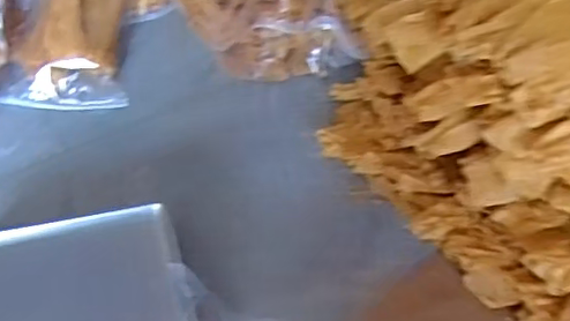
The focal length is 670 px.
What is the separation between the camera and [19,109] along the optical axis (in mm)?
1131

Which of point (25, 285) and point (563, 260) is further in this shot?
point (563, 260)

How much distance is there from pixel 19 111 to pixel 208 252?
0.450 m

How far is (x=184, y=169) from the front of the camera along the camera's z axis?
106.5 centimetres

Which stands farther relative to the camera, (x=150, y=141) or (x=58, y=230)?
(x=150, y=141)

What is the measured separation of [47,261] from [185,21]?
62.0cm

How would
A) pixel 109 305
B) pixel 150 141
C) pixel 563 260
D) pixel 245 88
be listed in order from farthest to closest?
pixel 245 88
pixel 150 141
pixel 563 260
pixel 109 305

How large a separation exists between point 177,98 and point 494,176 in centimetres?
53.3

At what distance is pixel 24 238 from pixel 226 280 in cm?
29.2

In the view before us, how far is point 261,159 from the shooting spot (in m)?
1.090

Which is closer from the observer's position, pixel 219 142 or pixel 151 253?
pixel 151 253

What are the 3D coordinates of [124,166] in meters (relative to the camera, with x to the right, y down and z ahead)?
(-0.258, 0.010, 1.046)

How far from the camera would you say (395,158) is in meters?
1.034

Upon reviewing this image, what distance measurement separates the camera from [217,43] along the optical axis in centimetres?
113.9

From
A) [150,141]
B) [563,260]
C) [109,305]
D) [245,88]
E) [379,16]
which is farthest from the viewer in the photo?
[245,88]

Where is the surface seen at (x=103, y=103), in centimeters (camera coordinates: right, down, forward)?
(-31.8, -10.1, 113.7)

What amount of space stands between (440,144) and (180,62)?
0.529 meters

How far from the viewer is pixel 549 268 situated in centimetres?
89.4

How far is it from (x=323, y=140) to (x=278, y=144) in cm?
7.9

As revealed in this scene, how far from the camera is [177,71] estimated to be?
48.35 inches

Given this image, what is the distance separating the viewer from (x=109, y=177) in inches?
40.86

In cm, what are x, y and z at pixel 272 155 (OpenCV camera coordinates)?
(-2.4, -0.8, 109.7)

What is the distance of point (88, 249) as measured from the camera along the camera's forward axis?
0.841m
